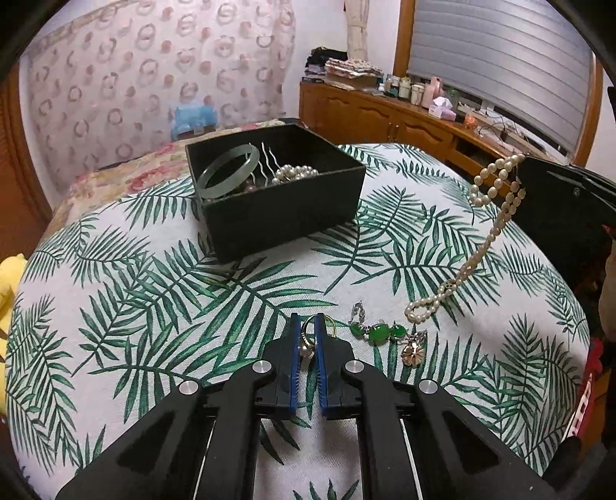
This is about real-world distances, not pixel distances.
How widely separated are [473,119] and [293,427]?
62.48 inches

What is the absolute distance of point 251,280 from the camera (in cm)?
16.6

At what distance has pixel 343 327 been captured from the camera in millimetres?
147

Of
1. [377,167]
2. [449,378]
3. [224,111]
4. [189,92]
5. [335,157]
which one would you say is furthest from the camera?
[224,111]

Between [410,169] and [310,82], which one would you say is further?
[310,82]

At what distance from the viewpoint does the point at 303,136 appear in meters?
0.23

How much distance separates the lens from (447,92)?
101.6cm

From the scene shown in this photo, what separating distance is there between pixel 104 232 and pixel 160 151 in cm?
114.2

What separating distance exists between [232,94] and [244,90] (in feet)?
0.35

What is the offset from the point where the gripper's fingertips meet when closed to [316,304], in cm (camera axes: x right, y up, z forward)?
(0.6, 0.6, 2.6)

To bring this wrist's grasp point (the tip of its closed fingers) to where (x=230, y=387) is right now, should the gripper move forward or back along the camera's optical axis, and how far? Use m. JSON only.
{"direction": "back", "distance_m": 0.063}

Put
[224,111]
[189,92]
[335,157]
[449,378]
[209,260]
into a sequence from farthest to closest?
[224,111] → [189,92] → [335,157] → [209,260] → [449,378]

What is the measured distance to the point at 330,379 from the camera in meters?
0.08

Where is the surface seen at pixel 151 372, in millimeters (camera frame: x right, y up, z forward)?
(-98, -69, 112)

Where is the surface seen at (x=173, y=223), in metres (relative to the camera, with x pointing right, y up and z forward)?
(-0.130, 0.037, 0.201)

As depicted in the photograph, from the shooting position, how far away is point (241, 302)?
0.15 metres

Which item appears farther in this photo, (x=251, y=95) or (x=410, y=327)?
(x=251, y=95)

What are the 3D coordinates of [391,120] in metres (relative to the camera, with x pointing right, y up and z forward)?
(0.511, 0.855, 1.188)

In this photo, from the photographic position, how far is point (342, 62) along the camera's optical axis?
1.25m

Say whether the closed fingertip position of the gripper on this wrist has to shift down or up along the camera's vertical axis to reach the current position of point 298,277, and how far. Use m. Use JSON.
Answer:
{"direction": "up", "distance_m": 0.024}

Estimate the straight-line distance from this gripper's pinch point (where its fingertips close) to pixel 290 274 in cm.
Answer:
5.0

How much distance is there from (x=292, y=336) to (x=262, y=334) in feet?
0.15

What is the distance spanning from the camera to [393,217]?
0.23 m

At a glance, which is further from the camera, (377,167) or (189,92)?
(189,92)

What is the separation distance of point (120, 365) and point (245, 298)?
0.344 feet

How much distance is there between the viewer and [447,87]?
42.01 inches

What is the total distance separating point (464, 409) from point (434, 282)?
0.14 metres
